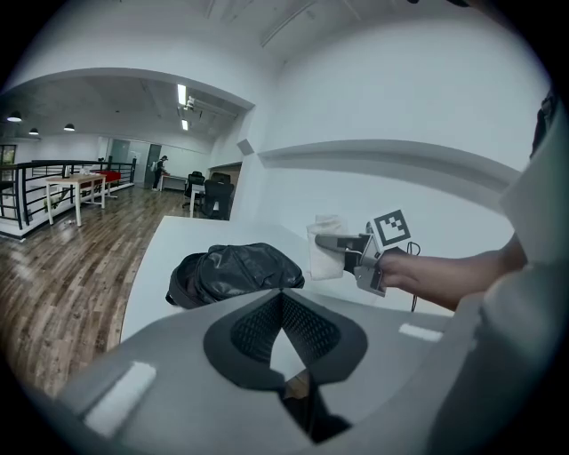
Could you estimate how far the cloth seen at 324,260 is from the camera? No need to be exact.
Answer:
28cm
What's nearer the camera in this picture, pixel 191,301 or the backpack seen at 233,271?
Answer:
pixel 191,301
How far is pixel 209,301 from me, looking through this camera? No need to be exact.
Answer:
25cm
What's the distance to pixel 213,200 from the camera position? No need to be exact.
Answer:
223cm
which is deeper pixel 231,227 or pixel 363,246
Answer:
pixel 231,227
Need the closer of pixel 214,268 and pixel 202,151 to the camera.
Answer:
pixel 214,268
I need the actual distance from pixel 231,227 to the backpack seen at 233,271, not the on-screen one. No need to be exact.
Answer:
58cm
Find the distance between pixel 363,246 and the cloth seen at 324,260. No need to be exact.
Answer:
9cm
